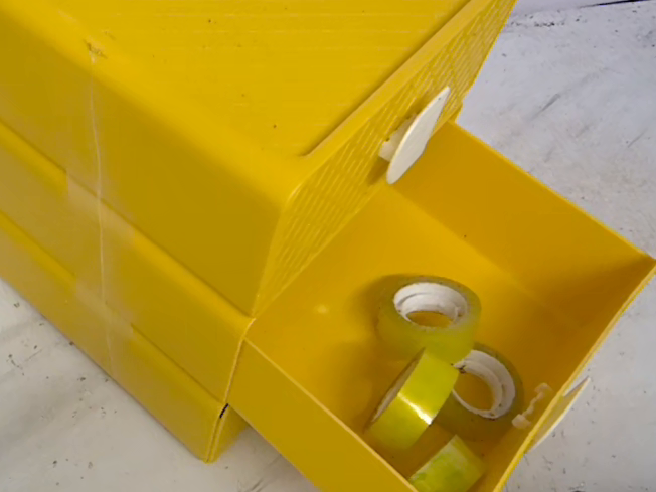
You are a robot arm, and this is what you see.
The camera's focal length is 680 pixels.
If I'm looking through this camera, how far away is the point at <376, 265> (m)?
Its depth is about 0.417 m.
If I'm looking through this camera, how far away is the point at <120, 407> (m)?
Its depth is about 0.405 m.
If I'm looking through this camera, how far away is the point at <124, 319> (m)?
Its depth is about 0.350 m.
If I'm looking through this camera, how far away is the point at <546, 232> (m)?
Its depth is about 0.416 m.
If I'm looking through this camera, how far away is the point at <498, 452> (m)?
Its depth is about 0.329 m.
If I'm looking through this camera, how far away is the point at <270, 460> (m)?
Its depth is about 0.412 m.
